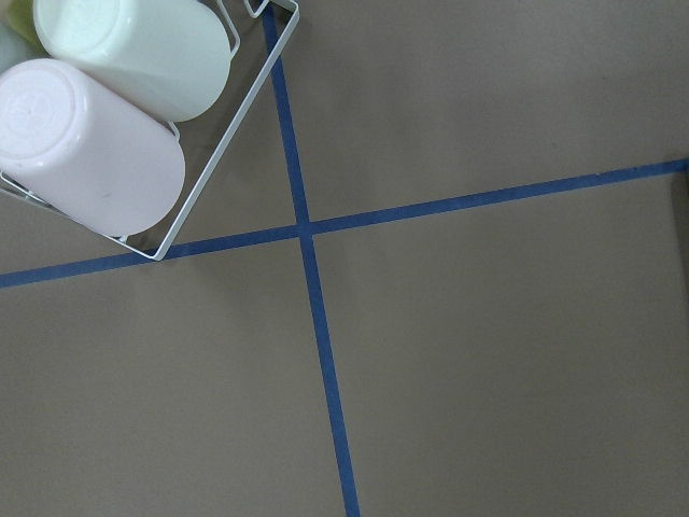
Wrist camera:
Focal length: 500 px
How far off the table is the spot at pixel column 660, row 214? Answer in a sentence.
The spot at pixel column 660, row 214 is 0.0 cm above the table.
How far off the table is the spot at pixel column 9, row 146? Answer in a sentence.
Relative to the table, the height of the spot at pixel column 9, row 146 is 16.1 cm.
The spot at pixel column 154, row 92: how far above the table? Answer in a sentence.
Measured up from the table, the spot at pixel column 154, row 92 is at 11.7 cm.
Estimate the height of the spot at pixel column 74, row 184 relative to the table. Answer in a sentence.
Measured up from the table, the spot at pixel column 74, row 184 is at 14.6 cm.
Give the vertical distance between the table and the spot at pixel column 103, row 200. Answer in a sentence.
The spot at pixel column 103, row 200 is 12.8 cm above the table.
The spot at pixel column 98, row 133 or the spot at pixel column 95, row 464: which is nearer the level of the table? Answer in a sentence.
The one that's lower is the spot at pixel column 95, row 464.
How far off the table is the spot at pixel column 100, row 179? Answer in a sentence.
The spot at pixel column 100, row 179 is 14.0 cm above the table.
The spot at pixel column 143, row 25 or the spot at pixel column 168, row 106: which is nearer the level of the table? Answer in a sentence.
The one that's lower is the spot at pixel column 168, row 106.
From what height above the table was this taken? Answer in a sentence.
The camera is 38.0 cm above the table.
